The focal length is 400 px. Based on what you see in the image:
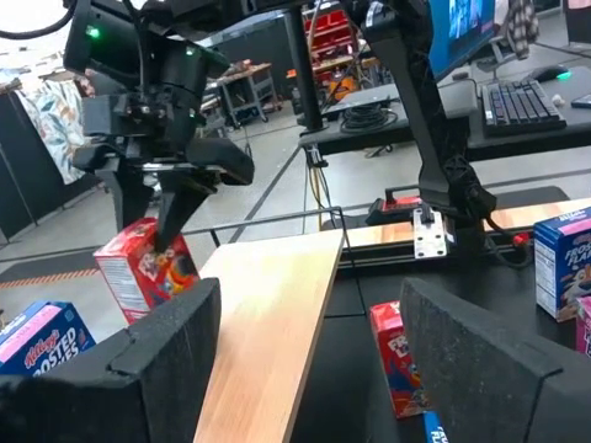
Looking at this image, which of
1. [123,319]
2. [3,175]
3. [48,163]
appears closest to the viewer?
[123,319]

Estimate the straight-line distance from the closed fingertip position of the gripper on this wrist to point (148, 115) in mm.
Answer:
282

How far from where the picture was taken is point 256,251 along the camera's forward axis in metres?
0.557

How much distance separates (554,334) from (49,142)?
5.461m

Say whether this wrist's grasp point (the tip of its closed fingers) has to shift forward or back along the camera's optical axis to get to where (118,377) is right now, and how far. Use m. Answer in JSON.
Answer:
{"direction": "back", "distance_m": 0.055}

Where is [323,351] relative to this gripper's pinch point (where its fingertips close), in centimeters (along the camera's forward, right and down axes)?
(44.5, 3.3, 16.0)

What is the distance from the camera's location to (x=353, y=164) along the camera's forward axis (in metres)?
3.710

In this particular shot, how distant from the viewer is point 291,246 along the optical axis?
542 millimetres

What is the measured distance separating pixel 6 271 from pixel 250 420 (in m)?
4.137

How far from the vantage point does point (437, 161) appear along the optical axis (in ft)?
1.882

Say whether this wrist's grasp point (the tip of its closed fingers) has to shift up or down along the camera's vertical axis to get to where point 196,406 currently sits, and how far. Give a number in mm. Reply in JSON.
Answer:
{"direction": "down", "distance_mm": 19}

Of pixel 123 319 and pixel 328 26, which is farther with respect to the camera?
pixel 328 26

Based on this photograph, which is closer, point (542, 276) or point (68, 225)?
point (542, 276)

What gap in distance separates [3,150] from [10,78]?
991 millimetres

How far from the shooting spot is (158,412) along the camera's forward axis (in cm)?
6.1

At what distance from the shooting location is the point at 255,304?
441 mm

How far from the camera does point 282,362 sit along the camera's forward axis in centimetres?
34.8

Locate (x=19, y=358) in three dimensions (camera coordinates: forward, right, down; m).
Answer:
(0.245, -0.178, 0.088)

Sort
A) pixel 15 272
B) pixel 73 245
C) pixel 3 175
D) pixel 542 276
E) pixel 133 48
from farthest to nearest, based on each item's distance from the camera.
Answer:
pixel 3 175
pixel 73 245
pixel 15 272
pixel 542 276
pixel 133 48

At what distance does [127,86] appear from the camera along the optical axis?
0.375 m

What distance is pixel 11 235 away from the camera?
4385mm

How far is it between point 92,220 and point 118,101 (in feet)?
14.509

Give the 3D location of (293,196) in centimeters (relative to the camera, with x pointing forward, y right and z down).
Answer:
(345.0, -2.3, -21.6)

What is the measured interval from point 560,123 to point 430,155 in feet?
1.689

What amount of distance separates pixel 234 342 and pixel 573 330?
39.7cm

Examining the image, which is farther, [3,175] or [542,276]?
[3,175]

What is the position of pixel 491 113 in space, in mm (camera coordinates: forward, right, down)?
(1012, 485, -267)
